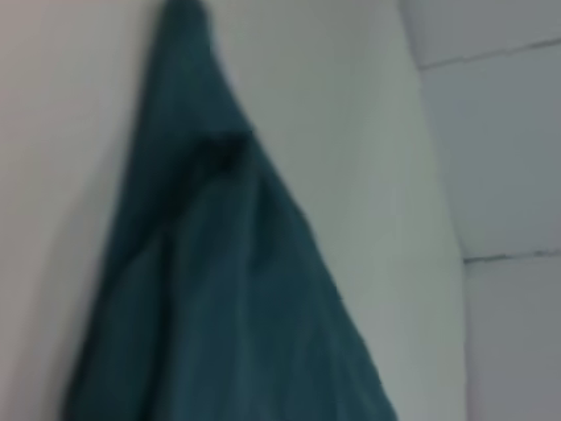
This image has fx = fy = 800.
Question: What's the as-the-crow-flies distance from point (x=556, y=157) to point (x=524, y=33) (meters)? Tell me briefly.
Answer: roughly 0.194 m

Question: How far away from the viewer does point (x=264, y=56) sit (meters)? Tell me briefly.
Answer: Roughly 0.460 m.

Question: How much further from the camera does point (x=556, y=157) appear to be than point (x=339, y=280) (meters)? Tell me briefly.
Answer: 0.553 m behind.

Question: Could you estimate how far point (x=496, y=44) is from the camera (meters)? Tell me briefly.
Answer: Depth: 1.010 m.

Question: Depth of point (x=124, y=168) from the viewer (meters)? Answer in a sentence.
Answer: Its depth is about 0.288 m.

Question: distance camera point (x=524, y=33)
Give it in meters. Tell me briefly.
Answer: Depth: 0.995 m.

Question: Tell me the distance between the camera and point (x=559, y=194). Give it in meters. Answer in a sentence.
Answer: It's roughly 1.138 m from the lens.

